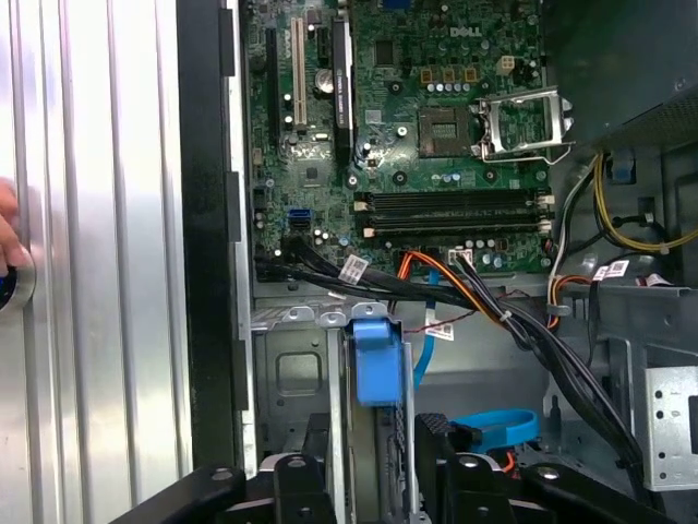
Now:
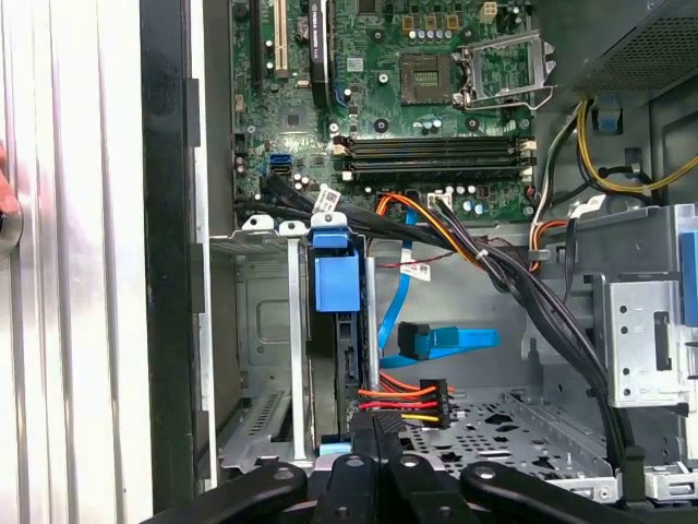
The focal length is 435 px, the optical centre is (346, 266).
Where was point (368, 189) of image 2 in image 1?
[388, 244]
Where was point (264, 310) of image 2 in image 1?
[283, 363]
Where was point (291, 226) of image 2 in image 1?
[331, 318]
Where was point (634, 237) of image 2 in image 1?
[662, 312]
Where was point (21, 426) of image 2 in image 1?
[36, 483]
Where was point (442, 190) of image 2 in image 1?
[462, 245]
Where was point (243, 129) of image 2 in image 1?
[261, 182]
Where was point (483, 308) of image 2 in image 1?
[500, 355]
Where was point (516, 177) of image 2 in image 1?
[534, 230]
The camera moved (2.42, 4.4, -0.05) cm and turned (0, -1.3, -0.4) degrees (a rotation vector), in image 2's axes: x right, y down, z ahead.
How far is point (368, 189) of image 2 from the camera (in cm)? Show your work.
Match in image 1: (388, 244)
Lens distortion: small
Without the rotation = (388, 244) rotated by (0, 1.3, 0.4) degrees = (398, 244)
Shift in y = 244 - 189 = 55 px
Pixels from centre = 244 - 266 = -22 px
Depth = (focal length * move down - pixels from centre * move ahead) / shift = (435 * 4.4 - (-22) * (-0.05)) / 55 = (1914 - 1.1) / 55 = 1912.9 / 55 = 34.8 cm
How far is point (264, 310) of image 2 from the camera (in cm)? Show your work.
Match in image 1: (283, 363)
Lens distortion: small
Without the rotation = (283, 363) rotated by (0, 1.3, 0.4) degrees = (292, 362)
Shift in y = 362 - 310 = 52 px
Pixels from centre = 362 - 266 = 96 px
Depth = (focal length * move down - pixels from centre * move ahead) / shift = (435 * 4.4 - 96 * (-0.05)) / 52 = (1914 - (-4.8)) / 52 = 1918.8 / 52 = 36.9 cm
